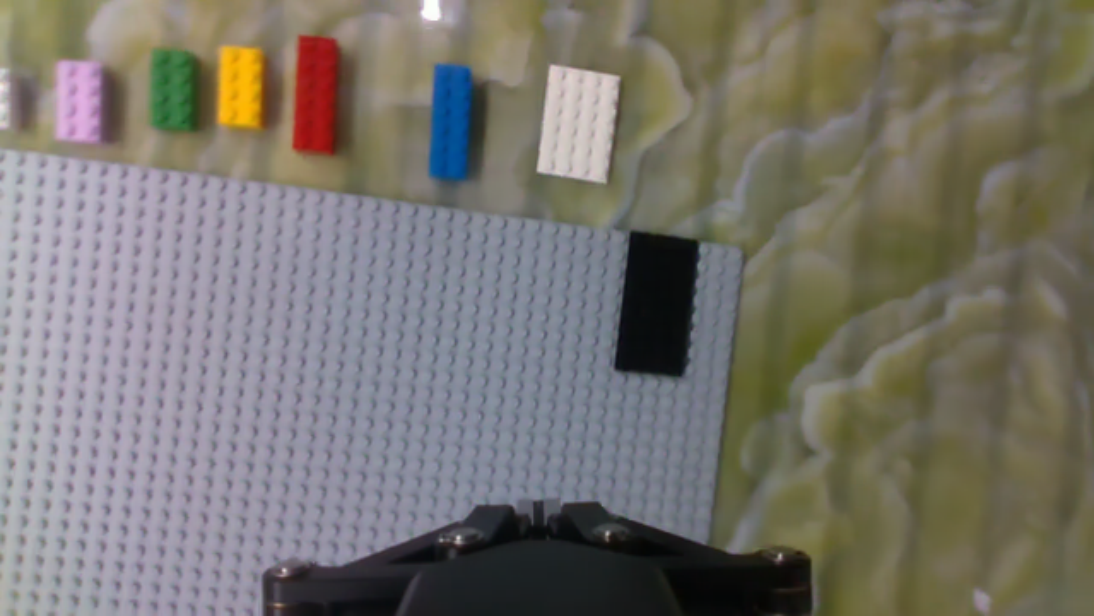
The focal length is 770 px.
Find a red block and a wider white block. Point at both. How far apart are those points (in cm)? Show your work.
Red block: at (317, 50), depth ~ 32.4 cm
Wider white block: at (583, 91), depth ~ 34.7 cm
Gap across the image ~ 11.3 cm
Depth gap = 34.7 - 32.4 = 2.3 cm
Total distance = sqrt(gap across the image**2 + depth gap**2) = sqrt(11.3**2 + 2.3**2) = 11.5 cm
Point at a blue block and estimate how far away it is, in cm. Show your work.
Position in the image: (450, 144)
Edge pixels: (448, 179), (454, 66)
Apparent size = sqrt((454 - 448)**2 + (179 - 66)**2) = 113 px
Physical size ~ 4.8 cm
Distance = focal length * physical size / apparent size = 770 * 4.8 / 113 = 32.7 cm
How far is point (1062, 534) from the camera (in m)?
0.39
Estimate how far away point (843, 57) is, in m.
0.37
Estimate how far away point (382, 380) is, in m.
0.34
